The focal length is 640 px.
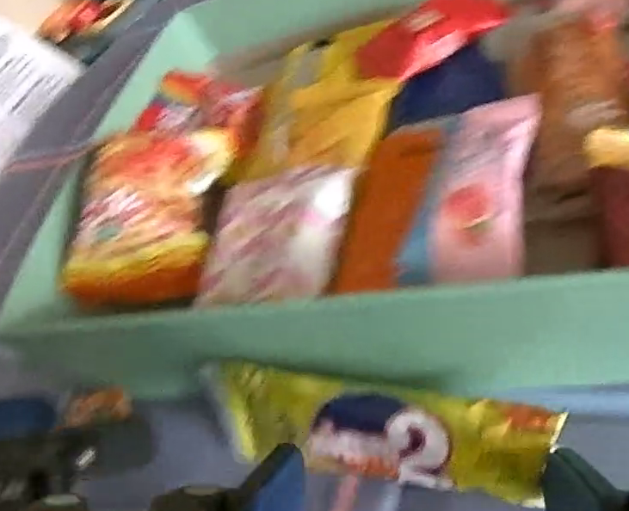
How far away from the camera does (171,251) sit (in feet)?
0.872

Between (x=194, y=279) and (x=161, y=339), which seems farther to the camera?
(x=194, y=279)

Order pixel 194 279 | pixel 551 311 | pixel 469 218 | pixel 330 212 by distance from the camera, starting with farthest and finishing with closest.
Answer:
pixel 194 279
pixel 330 212
pixel 469 218
pixel 551 311

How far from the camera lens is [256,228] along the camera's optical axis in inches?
9.79

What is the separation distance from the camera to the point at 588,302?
0.476ft

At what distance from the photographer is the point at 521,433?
0.154 m

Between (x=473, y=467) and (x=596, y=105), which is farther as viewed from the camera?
(x=596, y=105)

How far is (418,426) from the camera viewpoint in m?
0.169

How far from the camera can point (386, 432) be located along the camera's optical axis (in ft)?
0.569

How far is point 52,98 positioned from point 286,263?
0.557m

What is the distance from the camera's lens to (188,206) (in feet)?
0.912

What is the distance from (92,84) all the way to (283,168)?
0.351m

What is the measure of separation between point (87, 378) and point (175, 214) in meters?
0.080

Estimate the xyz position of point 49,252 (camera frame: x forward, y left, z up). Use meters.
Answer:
(0.286, 0.126, 0.003)

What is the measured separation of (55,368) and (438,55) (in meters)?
0.218

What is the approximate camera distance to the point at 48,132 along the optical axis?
1.699ft

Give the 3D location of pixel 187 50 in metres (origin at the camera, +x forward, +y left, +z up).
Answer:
(0.390, 0.084, 0.131)

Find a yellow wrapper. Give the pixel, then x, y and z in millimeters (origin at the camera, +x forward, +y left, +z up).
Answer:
[399, 435], at (171, -23, -50)
